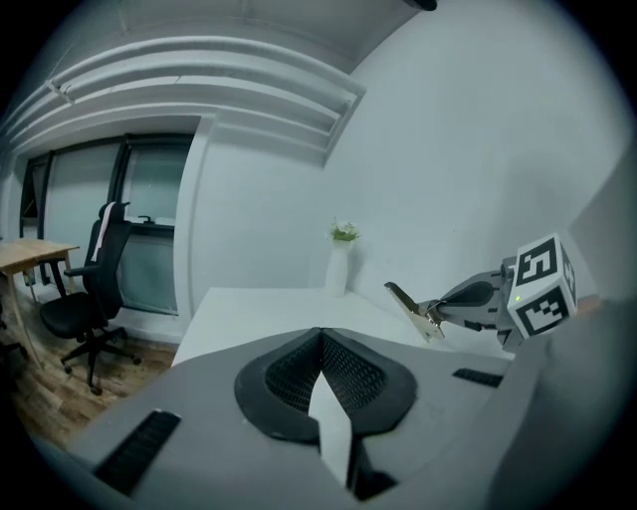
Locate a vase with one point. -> (338, 266)
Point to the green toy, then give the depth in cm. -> not in view
